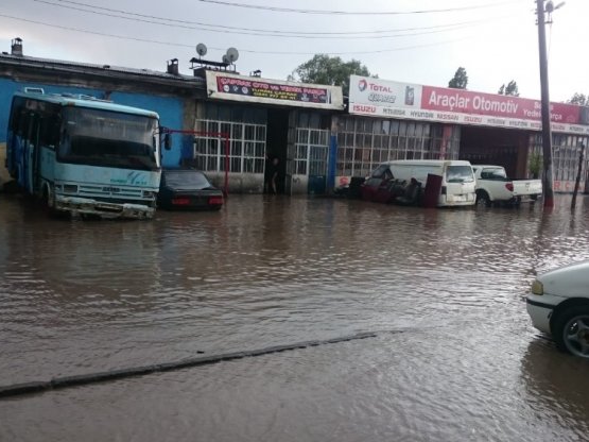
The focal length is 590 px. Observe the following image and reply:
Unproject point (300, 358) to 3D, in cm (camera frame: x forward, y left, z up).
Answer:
(524, -6, -122)

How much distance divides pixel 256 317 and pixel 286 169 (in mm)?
20049

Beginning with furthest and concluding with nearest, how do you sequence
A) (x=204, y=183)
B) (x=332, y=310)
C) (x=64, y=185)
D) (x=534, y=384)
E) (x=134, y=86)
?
(x=134, y=86), (x=204, y=183), (x=64, y=185), (x=332, y=310), (x=534, y=384)

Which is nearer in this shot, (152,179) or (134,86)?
(152,179)

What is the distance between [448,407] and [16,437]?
289cm

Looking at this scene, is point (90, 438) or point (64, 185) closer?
point (90, 438)

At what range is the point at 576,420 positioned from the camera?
4174 mm

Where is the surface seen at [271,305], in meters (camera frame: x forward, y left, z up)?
(7.04, 0.28, -1.00)

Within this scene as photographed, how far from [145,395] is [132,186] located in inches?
392

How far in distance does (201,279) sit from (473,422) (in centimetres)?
495

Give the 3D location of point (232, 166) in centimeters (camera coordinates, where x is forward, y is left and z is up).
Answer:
(2492, 257, 229)

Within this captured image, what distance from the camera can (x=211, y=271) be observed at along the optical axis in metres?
8.90

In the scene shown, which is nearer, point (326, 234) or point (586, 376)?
point (586, 376)

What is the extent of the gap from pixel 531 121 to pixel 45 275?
28.4 metres

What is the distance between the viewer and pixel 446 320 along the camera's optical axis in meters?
6.67

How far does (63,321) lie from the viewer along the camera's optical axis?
6.05 meters

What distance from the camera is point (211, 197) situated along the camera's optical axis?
17021 mm

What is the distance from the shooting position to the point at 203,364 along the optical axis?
197 inches

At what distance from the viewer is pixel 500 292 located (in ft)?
26.8

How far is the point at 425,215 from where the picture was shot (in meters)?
19.1

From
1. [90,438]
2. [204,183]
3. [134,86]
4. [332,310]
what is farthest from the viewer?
[134,86]

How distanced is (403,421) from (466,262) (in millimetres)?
6807

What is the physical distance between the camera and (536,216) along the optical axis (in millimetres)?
20390
